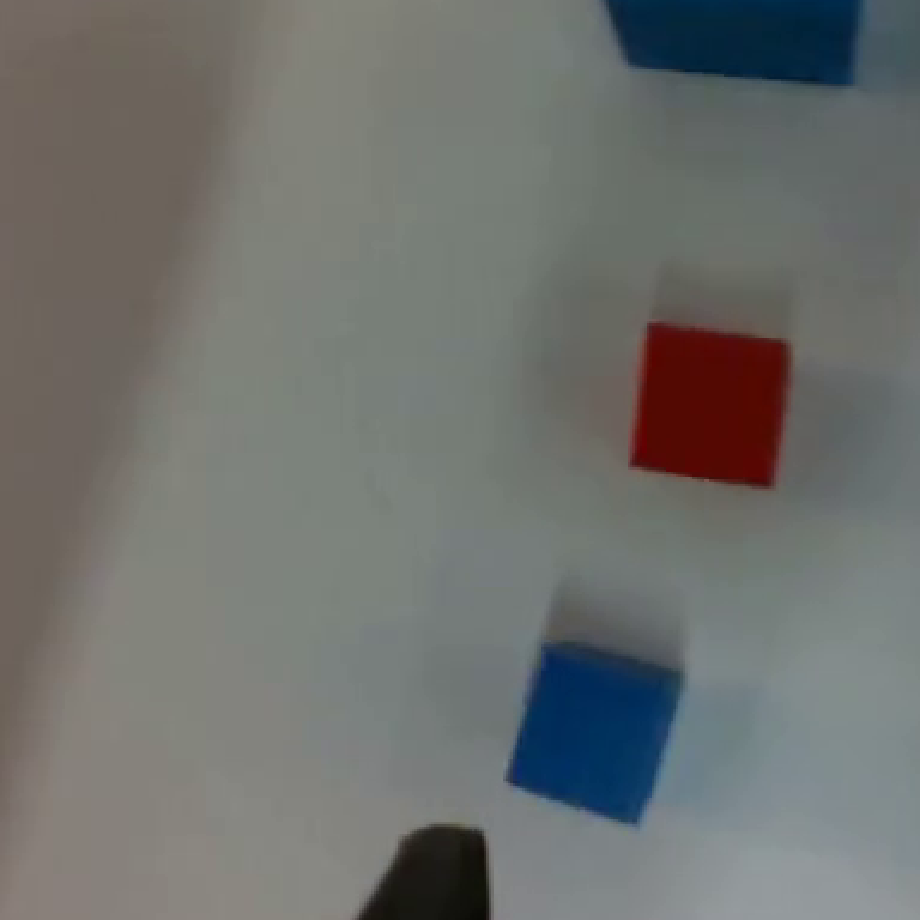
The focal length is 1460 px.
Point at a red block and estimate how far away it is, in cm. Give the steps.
Pixel: (712, 384)
Endpoints: (701, 478), (722, 333)
Span in pixels = √((722 − 701)² + (478 − 333)²) = 147 px
Real span ≈ 3.1 cm
Distance = focal length × real span / span in pixels = 1460 × 3.1 / 147 = 30.8 cm
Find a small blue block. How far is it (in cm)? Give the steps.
Pixel: (602, 707)
Endpoints: (574, 805), (616, 658)
Span in pixels = √((616 − 574)² + (805 − 658)²) = 153 px
Real span ≈ 3.3 cm
Distance = focal length × real span / span in pixels = 1460 × 3.3 / 153 = 31.5 cm
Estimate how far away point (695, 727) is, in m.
0.338
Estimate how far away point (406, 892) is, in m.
0.102
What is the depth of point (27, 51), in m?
0.373
